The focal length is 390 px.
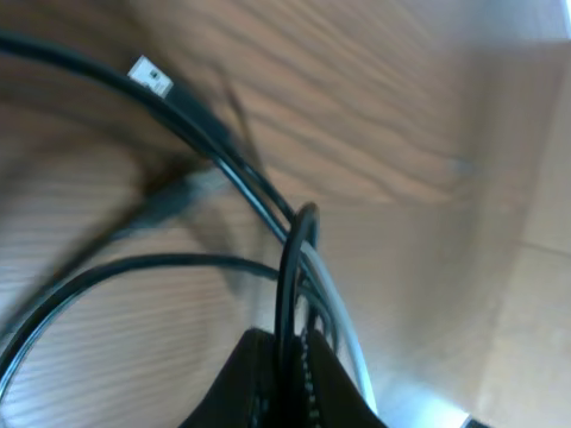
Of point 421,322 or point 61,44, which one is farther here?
point 421,322

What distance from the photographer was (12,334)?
0.393ft

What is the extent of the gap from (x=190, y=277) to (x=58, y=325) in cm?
5.4

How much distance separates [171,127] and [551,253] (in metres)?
0.87

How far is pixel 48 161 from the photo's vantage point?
0.384 feet

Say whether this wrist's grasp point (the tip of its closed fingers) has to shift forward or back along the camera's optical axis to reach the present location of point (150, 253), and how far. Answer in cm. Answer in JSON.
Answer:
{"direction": "forward", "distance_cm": 5.6}

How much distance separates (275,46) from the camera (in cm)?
17.7

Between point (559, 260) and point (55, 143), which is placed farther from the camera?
point (559, 260)

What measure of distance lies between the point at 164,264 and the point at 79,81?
0.07 meters

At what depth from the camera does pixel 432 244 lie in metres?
0.40

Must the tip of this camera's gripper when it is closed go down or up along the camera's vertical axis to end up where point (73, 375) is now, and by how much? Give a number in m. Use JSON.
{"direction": "down", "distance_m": 0.024}

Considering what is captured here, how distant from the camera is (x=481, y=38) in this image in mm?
377

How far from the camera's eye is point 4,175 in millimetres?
109

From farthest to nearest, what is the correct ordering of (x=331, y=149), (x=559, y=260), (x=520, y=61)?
(x=559, y=260) → (x=520, y=61) → (x=331, y=149)

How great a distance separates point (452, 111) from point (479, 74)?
0.249 feet

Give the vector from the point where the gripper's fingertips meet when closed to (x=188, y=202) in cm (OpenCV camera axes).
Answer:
(-3.9, -3.8, 6.4)

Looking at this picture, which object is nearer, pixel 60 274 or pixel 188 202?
pixel 60 274

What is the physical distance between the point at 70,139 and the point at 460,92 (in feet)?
1.15

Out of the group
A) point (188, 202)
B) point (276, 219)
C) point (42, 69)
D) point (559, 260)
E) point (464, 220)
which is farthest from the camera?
point (559, 260)

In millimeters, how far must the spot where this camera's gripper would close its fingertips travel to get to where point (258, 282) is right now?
110

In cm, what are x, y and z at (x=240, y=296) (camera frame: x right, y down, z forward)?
(-2.3, 4.2, 19.6)

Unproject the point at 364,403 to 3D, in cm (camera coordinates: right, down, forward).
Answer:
(1.3, 3.0, 6.1)

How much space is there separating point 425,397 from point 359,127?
43.5 centimetres

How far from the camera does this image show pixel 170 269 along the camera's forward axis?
0.525ft

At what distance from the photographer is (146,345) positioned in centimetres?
16.0

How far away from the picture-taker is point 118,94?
0.13 meters

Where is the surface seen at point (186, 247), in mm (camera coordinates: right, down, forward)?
(-42, 14, 163)
